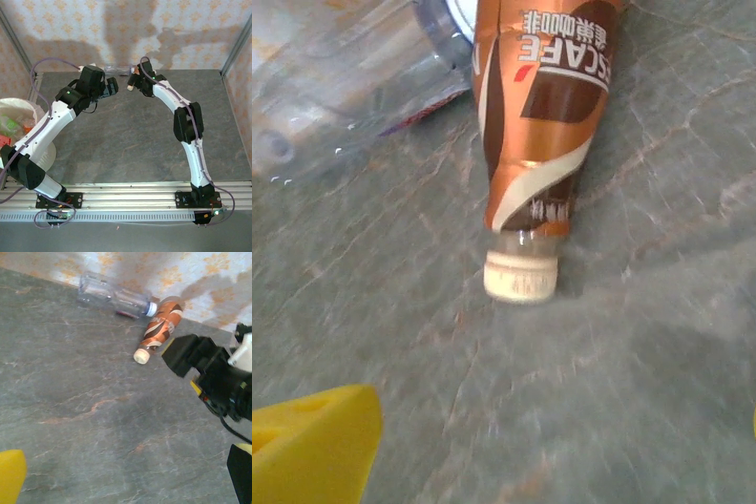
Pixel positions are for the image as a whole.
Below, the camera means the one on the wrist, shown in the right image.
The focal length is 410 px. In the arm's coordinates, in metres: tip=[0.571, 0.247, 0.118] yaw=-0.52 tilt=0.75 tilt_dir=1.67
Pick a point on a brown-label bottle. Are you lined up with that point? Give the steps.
Brown-label bottle: pixel (535, 126)
Spot straight below the gripper: (667, 359)
Offset right in the image ≈ -0.035 m
Offset up in the image ≈ 0.089 m
Image right, in the arm's axes = (cos(yaw), sin(yaw)) = (cos(-0.52), sin(-0.52)) = (0.868, -0.497)
Image up, in the arm's axes = (-sin(yaw), cos(yaw)) = (0.497, 0.868)
Move = offset right × image right + offset up × image up = -0.035 × (0.868, -0.497) + 0.089 × (0.497, 0.868) = (0.014, 0.095) m
Target = tip + move = (0.571, 0.247) + (0.014, 0.095) = (0.585, 0.342) m
Length of the move = √(0.014² + 0.095²) = 0.096 m
Lined up (within 0.02 m)? 0.096 ≥ 0.02, so no
